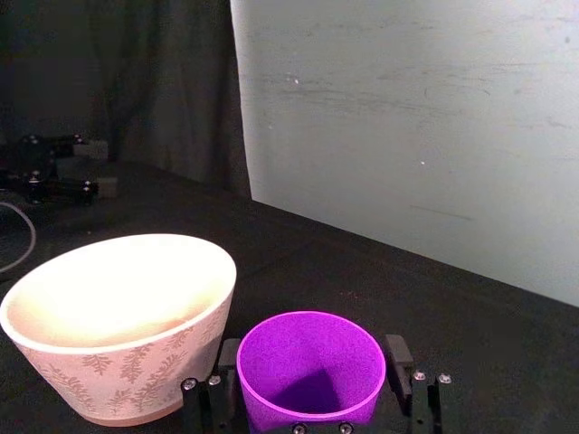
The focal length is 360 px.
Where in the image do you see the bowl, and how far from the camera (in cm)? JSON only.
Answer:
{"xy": [122, 326], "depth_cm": 26.9}

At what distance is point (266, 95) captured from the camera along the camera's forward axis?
889 millimetres

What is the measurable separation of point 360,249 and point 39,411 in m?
0.324

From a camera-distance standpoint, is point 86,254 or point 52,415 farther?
point 86,254

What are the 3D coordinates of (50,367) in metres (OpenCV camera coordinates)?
(-0.114, 0.071, 0.168)

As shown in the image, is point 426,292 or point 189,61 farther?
point 189,61

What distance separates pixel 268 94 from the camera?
88.3cm

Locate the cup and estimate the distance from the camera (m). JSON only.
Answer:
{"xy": [309, 371], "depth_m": 0.162}

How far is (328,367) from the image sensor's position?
160mm

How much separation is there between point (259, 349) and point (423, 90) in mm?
623

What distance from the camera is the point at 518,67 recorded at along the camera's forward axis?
0.543m

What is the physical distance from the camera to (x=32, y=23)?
2.131ft

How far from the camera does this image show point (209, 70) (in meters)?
0.842

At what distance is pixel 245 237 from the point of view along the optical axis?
46.1 centimetres

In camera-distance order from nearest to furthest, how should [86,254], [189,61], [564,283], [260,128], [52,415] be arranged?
[52,415]
[86,254]
[564,283]
[189,61]
[260,128]

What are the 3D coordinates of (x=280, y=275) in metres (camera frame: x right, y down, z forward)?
(-0.010, 0.062, 0.385)

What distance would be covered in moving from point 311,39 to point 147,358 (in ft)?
2.473

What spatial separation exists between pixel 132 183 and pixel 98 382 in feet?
1.849

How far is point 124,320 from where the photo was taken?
0.271 metres
